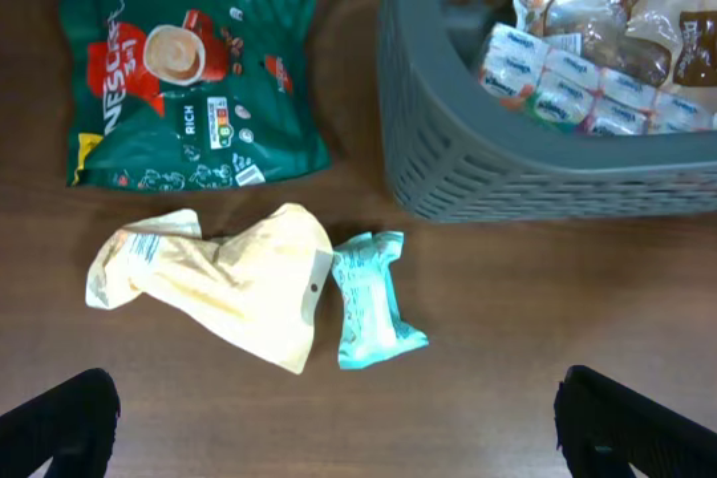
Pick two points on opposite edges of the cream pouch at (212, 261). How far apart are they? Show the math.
True size ~ 18.5 cm
Edges: (117, 231), (319, 296)
Apparent size = sqrt((319 - 117)**2 + (296 - 231)**2) = 212 px
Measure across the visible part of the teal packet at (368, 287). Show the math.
True size ~ 11.4 cm
Edges: (356, 236), (385, 359)
Apparent size = sqrt((385 - 356)**2 + (359 - 236)**2) = 126 px
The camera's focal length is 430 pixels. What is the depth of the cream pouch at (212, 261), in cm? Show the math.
Distance = focal length * true size / apparent size = 430 * 18.5 / 212 = 37.5 cm
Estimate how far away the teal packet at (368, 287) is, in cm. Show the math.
Distance = focal length * true size / apparent size = 430 * 11.4 / 126 = 38.9 cm
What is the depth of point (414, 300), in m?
0.427
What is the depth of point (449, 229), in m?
0.445
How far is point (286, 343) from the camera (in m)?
0.387
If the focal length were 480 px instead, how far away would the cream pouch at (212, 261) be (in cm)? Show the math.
Distance = focal length * true size / apparent size = 480 * 18.5 / 212 = 41.9 cm
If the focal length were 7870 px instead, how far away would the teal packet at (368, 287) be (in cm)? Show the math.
Distance = focal length * true size / apparent size = 7870 * 11.4 / 126 = 712.0 cm
